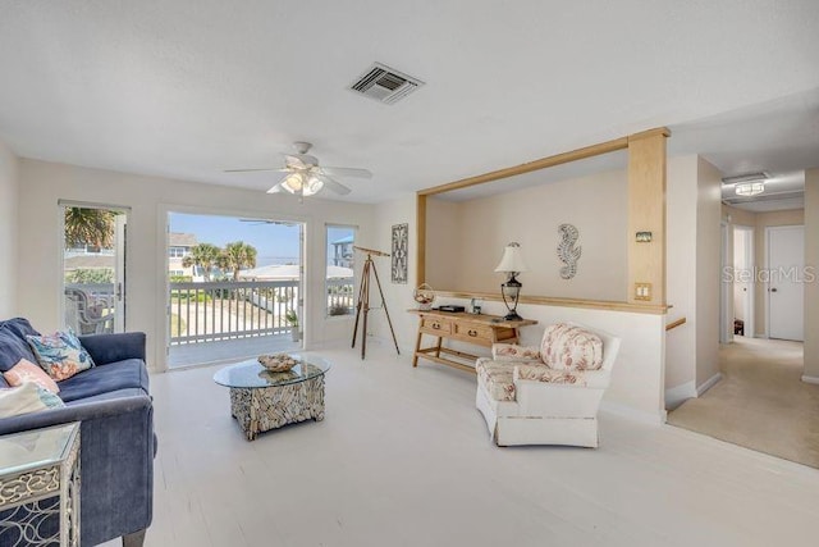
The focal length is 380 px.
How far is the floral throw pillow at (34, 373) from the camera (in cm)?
216.1
